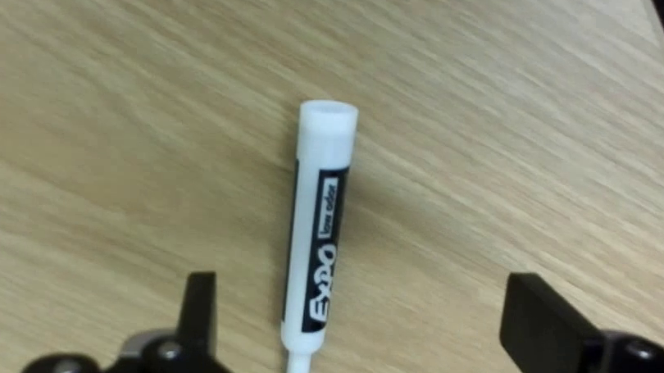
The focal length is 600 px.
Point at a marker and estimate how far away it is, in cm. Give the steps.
Location: (313, 247)
Endpoints: (288, 247), (336, 252)
Size in the image = √((336 - 288)² + (252 - 247)²) = 48 px
Actual size ≈ 1.7 cm
Distance = focal length · actual size / size in the image = 600 · 1.7 / 48 = 21.2 cm
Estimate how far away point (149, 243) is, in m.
0.228
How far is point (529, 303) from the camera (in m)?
0.146
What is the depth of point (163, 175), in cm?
21.6
